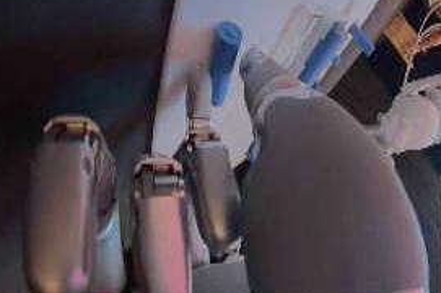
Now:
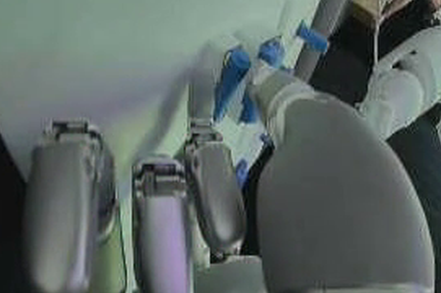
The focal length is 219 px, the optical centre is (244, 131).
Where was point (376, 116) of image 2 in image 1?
[394, 129]
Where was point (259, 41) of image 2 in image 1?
[331, 18]
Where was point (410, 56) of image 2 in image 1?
[436, 89]
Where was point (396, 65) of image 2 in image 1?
[421, 92]
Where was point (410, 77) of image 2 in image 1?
[432, 107]
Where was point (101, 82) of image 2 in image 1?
out of view
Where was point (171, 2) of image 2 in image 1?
out of view
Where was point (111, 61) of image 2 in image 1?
out of view
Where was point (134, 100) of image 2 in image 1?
[249, 15]
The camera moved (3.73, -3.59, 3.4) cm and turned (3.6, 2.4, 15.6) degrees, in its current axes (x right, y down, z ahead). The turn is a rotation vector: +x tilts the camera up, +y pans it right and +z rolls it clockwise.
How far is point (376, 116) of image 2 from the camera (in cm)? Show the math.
Same point in image 1: (394, 129)
Lens distortion: too large to triangulate
Estimated depth ≈ 31.4 cm
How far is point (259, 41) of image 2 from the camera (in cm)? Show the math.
Same point in image 1: (331, 18)
Lens distortion: too large to triangulate
Estimated depth ≈ 15.4 cm
